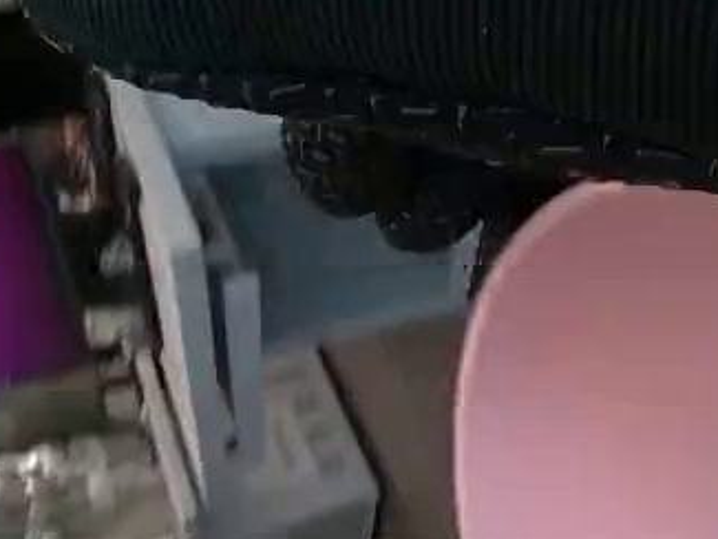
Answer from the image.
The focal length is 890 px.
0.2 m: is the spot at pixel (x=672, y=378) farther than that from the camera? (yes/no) No
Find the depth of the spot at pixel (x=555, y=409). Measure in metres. 0.167 m
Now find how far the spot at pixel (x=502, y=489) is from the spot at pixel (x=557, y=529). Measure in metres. 0.015 m
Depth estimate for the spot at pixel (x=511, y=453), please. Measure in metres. 0.174 m
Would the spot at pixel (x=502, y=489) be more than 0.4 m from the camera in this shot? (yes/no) No
